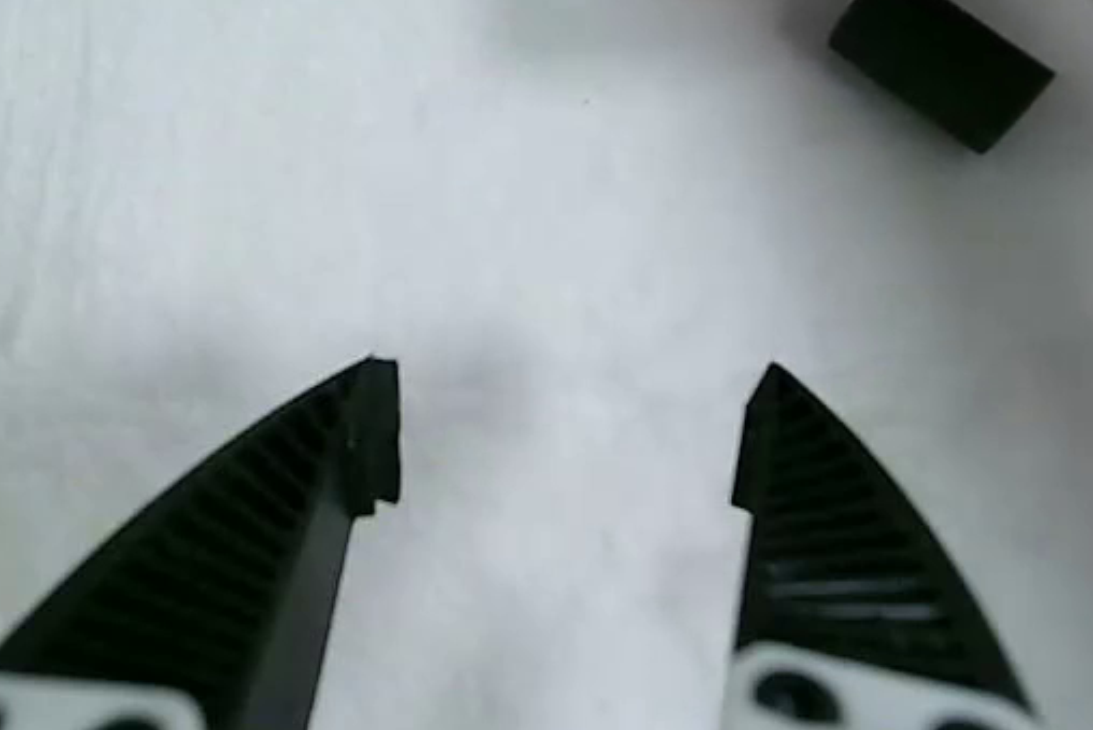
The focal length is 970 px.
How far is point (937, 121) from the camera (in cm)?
18.3
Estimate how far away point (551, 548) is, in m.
0.167
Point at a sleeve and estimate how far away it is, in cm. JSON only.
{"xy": [943, 57], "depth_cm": 17.7}
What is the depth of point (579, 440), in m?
0.172
